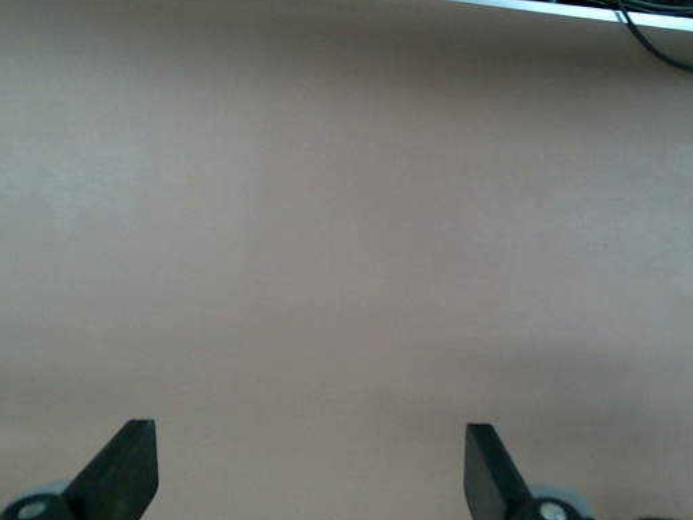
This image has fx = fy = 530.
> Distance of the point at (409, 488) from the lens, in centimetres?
That's 55.2 centimetres.
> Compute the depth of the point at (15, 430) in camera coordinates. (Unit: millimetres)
It's about 538 millimetres away.
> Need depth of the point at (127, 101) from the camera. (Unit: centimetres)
Depth: 53.8 centimetres.
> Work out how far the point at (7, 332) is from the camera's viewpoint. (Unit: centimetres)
Roughly 53.7 centimetres from the viewpoint.
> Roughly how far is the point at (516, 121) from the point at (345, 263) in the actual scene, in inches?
Just about 9.3 inches.
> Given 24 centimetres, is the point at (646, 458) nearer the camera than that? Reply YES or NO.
NO
